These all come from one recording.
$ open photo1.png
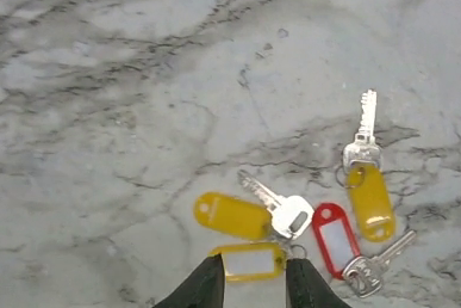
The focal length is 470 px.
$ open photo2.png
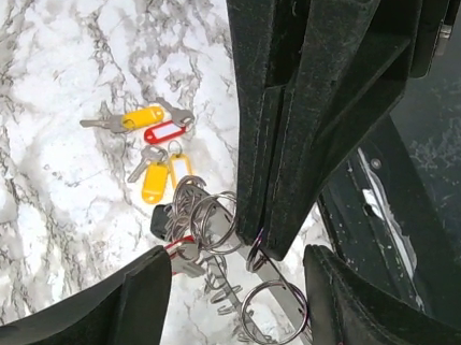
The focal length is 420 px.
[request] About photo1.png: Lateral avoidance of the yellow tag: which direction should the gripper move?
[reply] left
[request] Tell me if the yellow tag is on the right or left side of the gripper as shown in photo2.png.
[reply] left
